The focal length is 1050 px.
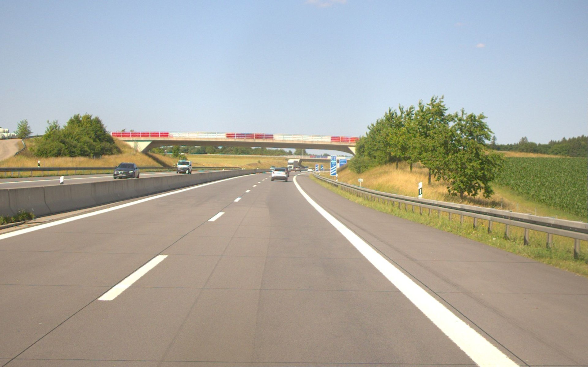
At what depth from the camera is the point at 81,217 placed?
28122 mm

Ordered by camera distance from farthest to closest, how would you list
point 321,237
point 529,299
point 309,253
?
point 321,237 → point 309,253 → point 529,299

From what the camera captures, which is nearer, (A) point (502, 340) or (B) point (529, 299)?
(A) point (502, 340)

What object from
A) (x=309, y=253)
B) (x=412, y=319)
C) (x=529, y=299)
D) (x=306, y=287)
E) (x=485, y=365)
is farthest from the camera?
(x=309, y=253)

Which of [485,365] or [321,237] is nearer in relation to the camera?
[485,365]

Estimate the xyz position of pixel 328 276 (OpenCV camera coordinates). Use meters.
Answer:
(0.51, 1.36, 14.83)

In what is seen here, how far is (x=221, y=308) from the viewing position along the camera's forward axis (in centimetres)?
1135

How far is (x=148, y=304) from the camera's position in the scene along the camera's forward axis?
11.6m

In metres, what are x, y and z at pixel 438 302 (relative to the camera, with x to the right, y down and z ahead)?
(1.70, 1.41, 12.18)

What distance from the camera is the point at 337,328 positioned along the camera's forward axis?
9955mm

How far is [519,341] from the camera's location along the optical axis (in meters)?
9.47

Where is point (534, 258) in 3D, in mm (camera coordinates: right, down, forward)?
(4414, 1428, 19126)

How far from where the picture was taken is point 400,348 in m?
9.00

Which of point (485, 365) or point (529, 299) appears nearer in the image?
point (485, 365)

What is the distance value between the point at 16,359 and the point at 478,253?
13.0 m

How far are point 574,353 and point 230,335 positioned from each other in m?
3.00

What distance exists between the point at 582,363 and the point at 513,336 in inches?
49.9

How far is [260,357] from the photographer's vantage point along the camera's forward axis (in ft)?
27.7

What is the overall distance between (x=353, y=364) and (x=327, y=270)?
765 cm

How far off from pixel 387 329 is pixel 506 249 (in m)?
11.6

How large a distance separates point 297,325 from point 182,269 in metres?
5.35

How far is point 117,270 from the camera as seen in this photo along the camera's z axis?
49.1ft

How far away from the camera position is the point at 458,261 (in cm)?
1803
